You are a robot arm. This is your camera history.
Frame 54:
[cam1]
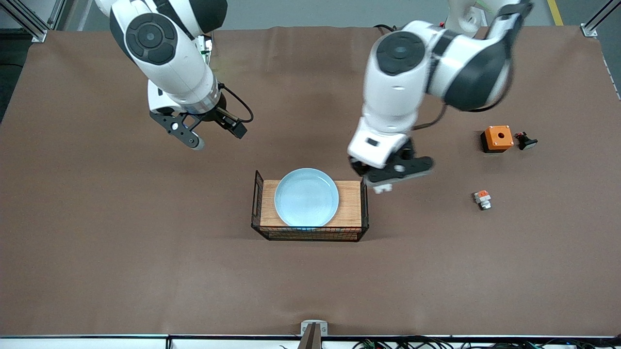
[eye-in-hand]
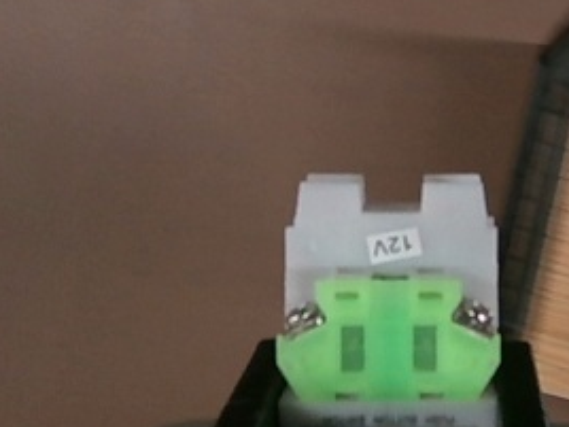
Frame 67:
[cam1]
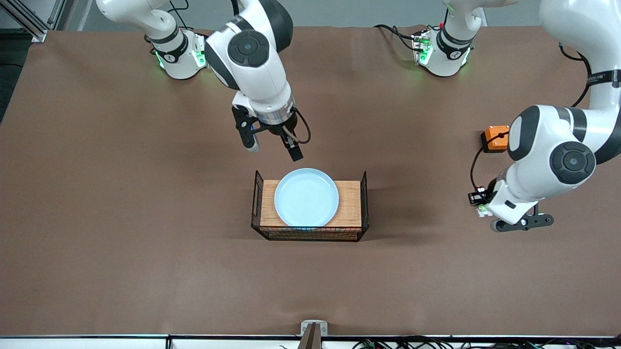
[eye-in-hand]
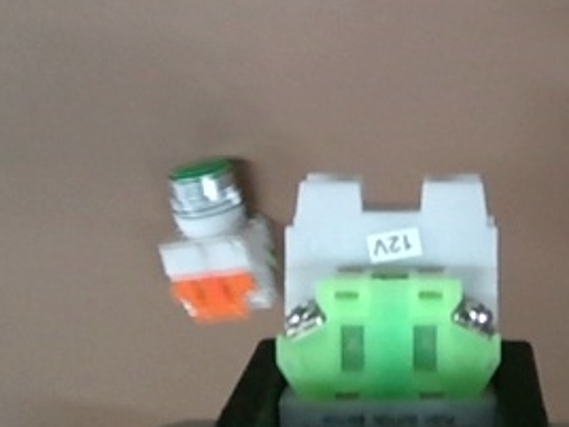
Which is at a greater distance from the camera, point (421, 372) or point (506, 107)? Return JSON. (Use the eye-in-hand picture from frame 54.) {"estimate": "point (506, 107)"}
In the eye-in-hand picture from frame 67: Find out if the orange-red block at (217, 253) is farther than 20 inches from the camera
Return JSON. {"estimate": false}
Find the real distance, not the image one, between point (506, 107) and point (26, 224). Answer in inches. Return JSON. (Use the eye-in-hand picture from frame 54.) {"estimate_in": 12.5}
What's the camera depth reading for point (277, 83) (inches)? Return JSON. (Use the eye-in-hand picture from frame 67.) {"estimate_in": 13.8}
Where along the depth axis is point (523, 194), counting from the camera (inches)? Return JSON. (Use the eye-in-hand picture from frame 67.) {"estimate_in": 13.2}
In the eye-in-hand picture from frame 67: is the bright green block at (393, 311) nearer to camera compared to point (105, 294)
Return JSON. {"estimate": true}
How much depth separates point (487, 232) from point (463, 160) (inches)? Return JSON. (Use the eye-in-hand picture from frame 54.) {"estimate_in": 13.6}
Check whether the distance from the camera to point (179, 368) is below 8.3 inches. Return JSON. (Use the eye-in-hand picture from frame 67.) {"estimate": false}
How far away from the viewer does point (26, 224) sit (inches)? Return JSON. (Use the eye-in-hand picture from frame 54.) {"estimate_in": 22.7}
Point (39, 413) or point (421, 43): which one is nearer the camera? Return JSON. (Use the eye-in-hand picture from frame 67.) {"estimate": "point (421, 43)"}
